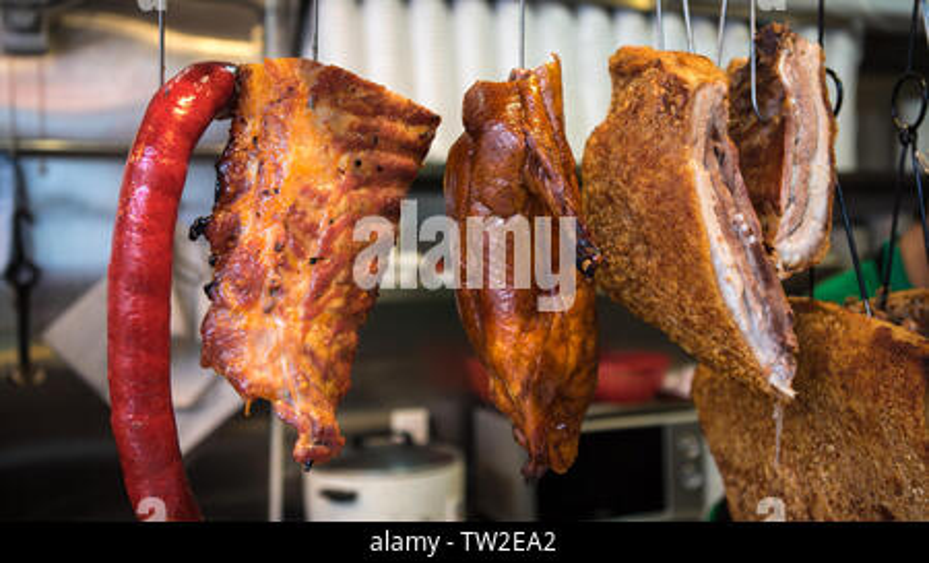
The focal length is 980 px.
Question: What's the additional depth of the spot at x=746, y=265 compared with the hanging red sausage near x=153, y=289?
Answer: 11.4 centimetres

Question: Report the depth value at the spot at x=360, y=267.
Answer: 83.8 centimetres

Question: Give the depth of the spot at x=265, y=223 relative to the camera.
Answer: 81.6 centimetres

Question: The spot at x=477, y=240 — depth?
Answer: 88.8 centimetres

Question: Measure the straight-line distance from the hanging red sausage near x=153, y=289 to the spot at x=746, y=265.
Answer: 50.0 centimetres

